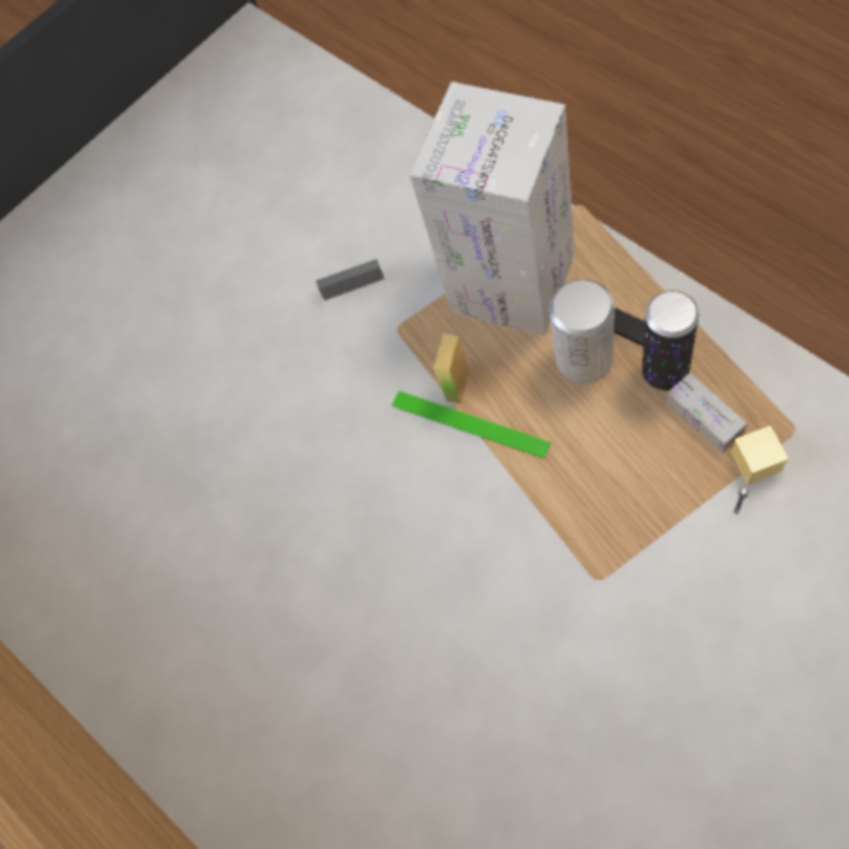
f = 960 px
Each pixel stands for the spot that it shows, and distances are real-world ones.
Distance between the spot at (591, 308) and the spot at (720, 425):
19 centimeters
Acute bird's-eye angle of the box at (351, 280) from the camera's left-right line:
18°
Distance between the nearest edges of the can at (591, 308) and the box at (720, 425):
7 centimeters
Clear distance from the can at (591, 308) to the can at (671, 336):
3 centimeters
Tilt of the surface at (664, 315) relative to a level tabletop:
0°
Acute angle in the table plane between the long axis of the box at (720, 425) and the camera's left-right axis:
50°
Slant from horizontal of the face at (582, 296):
0°
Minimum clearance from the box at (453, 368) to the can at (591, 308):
10 centimeters
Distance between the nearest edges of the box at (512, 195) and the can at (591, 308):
2 centimeters
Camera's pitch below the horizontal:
65°
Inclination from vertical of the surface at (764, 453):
90°
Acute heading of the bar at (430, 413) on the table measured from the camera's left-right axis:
24°
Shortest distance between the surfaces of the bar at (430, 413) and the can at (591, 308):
8 centimeters
